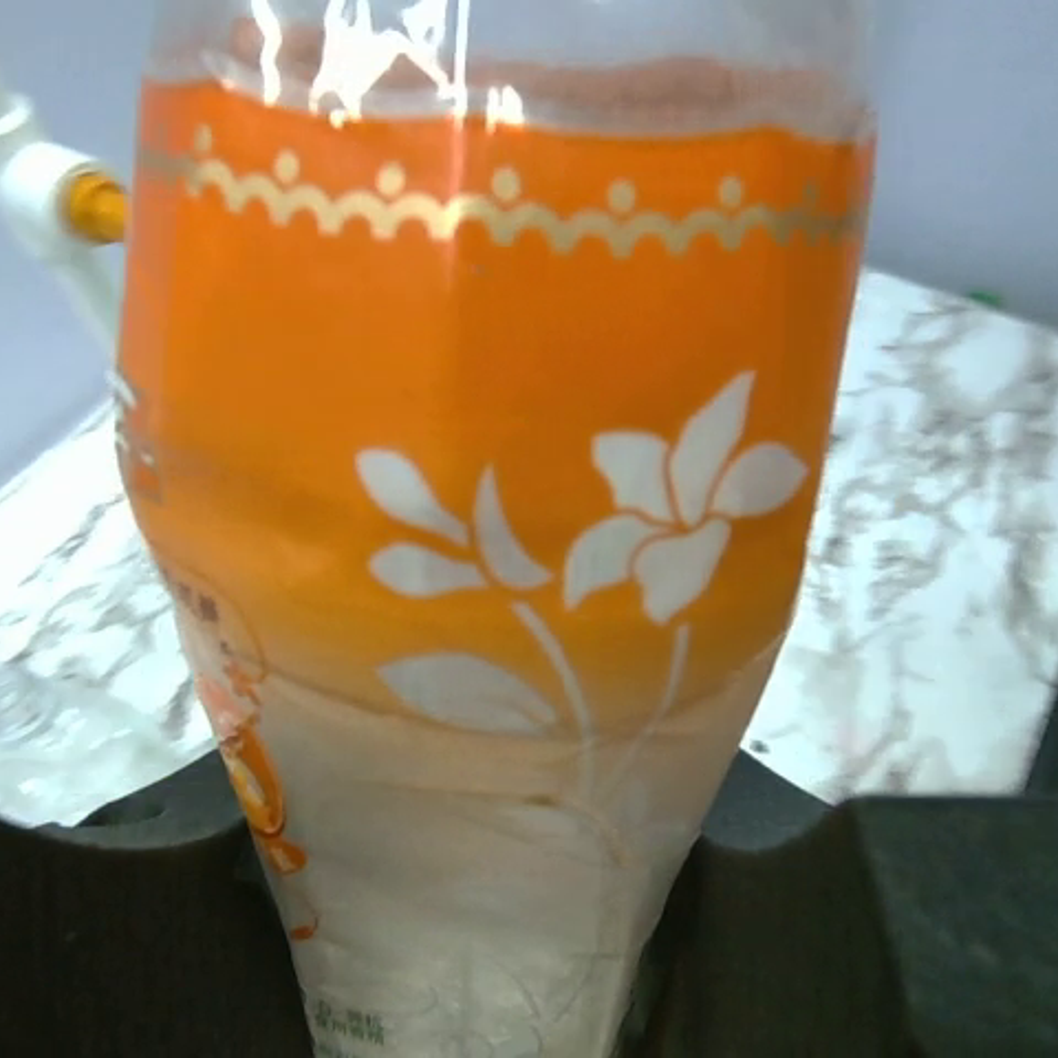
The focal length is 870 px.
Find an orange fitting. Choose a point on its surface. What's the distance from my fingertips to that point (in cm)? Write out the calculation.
Where the fingertips would meet: at (497, 649), depth ≈ 14.9 cm
Orange fitting: at (95, 199), depth ≈ 35.6 cm
Forward = object depth − fingertip depth = 35.6 − 14.9 = 20.7 cm
Right of the fingertips ≈ -17.6 cm
Down from the fingertips ≈ -16.0 cm
Straight-line distance = √(forward² + right² + down²) = √(20.7² + (-17.6)² + (-16.0)²) = 31.5 cm
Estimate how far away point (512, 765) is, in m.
0.061
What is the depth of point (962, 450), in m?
0.646
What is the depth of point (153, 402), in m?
0.059
